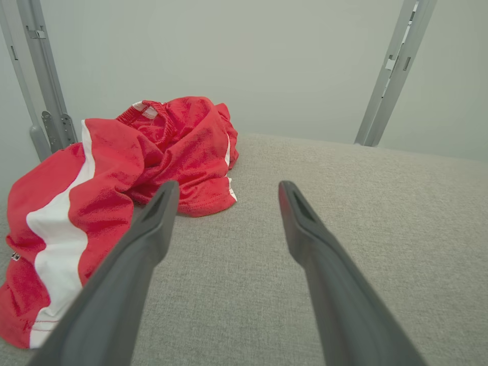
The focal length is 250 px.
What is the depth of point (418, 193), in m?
0.316
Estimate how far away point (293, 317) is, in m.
0.187
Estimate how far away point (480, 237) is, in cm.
25.5
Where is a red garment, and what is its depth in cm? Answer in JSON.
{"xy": [93, 197], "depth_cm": 19.2}
